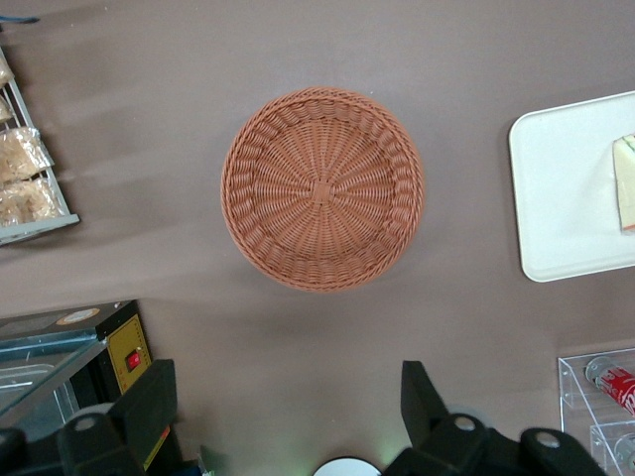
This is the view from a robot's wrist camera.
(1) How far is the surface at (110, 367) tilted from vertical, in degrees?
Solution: 8
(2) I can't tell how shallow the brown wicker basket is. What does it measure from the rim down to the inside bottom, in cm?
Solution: 4.5
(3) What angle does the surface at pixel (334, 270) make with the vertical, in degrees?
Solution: 41
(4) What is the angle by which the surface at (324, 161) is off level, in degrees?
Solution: 0
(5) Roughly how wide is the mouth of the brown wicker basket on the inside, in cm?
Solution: 27.6
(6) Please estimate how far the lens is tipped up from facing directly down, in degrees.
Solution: 12
